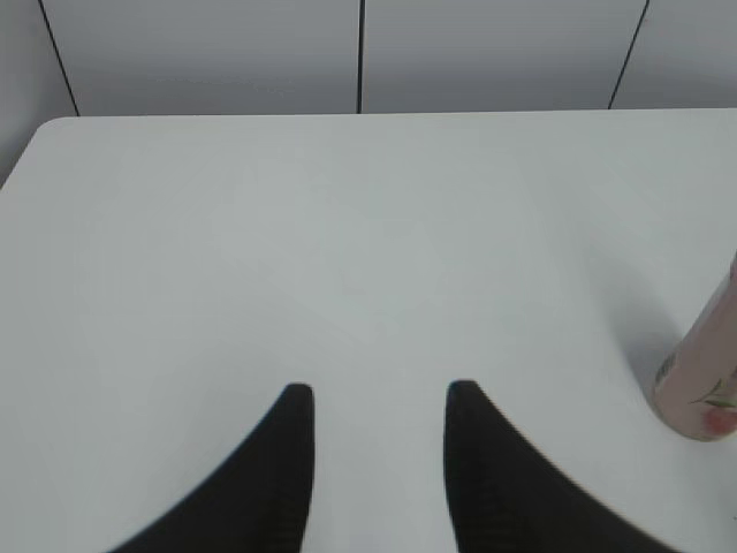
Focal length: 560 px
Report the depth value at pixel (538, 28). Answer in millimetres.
It's 731 mm away.
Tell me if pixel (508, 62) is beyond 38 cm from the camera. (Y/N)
Y.
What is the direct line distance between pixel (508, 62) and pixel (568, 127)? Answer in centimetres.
Somewhere around 11.9 cm.
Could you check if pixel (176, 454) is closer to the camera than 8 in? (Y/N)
N.
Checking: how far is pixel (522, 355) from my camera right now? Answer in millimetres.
That's 464 mm.
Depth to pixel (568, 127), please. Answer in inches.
Maybe 28.9 in.
